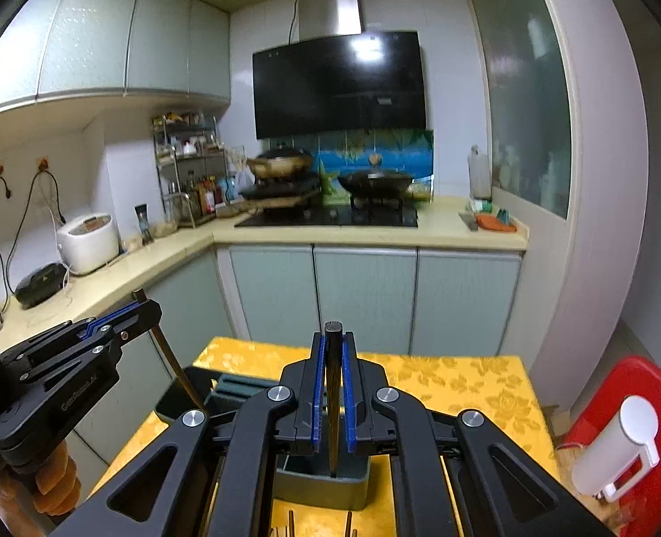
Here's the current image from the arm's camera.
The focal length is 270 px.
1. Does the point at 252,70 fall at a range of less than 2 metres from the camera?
yes
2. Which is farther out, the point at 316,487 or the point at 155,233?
It would be the point at 155,233.
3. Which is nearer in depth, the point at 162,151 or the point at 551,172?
The point at 551,172 is the nearer one.
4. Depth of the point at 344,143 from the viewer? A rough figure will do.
Estimated at 1.31 metres.
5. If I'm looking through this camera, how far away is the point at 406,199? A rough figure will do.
That's 1.33 metres.
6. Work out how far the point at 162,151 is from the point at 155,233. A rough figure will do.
Straight line: 0.42 metres.
